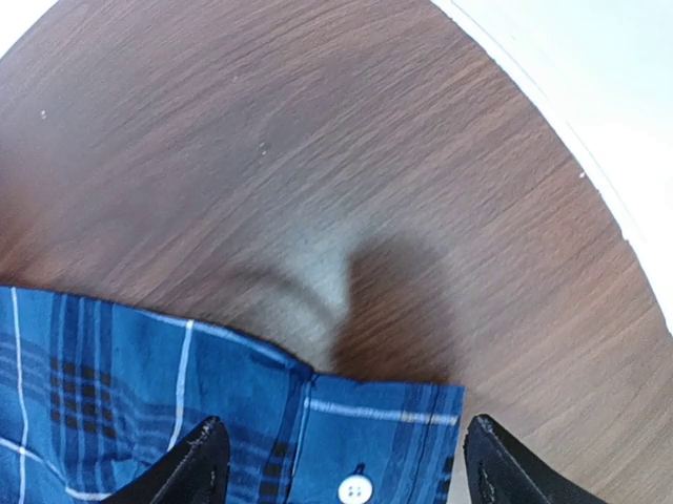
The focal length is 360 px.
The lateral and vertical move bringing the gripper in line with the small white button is 4 millimetres to the right and 38 millimetres down.
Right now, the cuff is 27 millimetres from the gripper tips.
